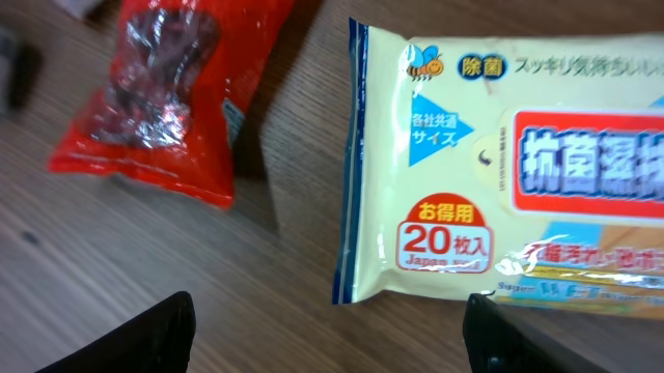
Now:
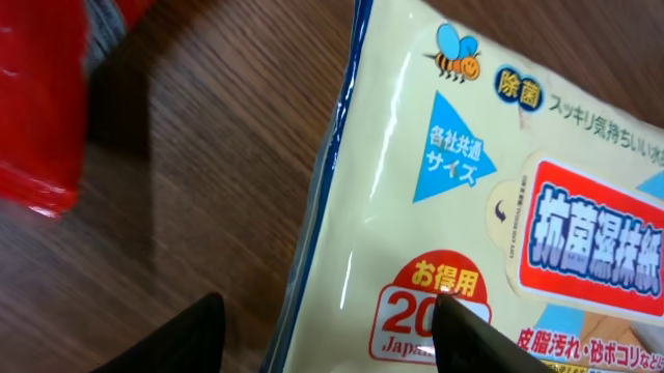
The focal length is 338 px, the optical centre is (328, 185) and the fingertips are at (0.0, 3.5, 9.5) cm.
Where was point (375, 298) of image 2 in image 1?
[394, 231]
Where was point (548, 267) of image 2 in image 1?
[545, 193]
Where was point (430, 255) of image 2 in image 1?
[429, 198]
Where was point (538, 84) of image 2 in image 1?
[500, 56]
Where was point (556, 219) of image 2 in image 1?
[545, 153]
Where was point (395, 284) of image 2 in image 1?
[407, 220]
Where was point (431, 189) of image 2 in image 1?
[420, 155]
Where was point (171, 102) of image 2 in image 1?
[272, 145]
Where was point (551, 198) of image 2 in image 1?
[535, 138]
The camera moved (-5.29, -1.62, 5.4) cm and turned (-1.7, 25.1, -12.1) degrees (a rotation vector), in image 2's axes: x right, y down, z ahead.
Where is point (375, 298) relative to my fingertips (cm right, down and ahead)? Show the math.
Match in image 1: (394, 231)
Lens distortion: small
Without the rotation = (394, 231) rotated by (1.7, -25.1, 12.1) degrees = (234, 218)
Shift in x = 234 - 375 = -141 px
Pixels from centre = 234 - 328 = -94 px
Depth = (focal length × move right - pixels from centre × move ahead) / shift = (338 × (-5.29) - (-94) × 5.4) / (-141) = (-1788.02 - (-507.6)) / (-141) = -1280.42 / (-141) = 9.1 cm
Right of the camera = (x - centre x) × depth / focal length = (375 - 328) × 9.1 / 338 = 1.3 cm
Down from the camera = (y - centre y) × depth / focal length = (298 - 185) × 9.1 / 338 = 3.0 cm
From the fingertips = (right, down, depth) - fingertips = (1.3, 3.0, 9.1) - (0.0, 3.5, 9.5) = (1.3, -0.5, -0.4) cm
Between the fingers? yes
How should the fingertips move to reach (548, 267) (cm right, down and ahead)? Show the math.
Match in image 1: (545, 193)
Lens distortion: small
Without the rotation = (545, 193) rotated by (1.7, -25.1, 12.1) degrees = (370, 207)
Shift in x = 370 - 548 = -178 px
Pixels from centre = 370 - 328 = 42 px
Depth = (focal length × move right - pixels from centre × move ahead) / shift = (338 × (-5.29) - 42 × 5.4) / (-178) = (-1788.02 - 226.8) / (-178) = -2014.82 / (-178) = 11.3 cm
Right of the camera = (x - centre x) × depth / focal length = (548 - 328) × 11.3 / 338 = 7.4 cm
Down from the camera = (y - centre y) × depth / focal length = (267 - 185) × 11.3 / 338 = 2.7 cm
From the fingertips = (right, down, depth) - fingertips = (7.4, 2.7, 11.3) - (0.0, 3.5, 9.5) = (7.4, -0.8, 1.8) cm
Between the fingers? no
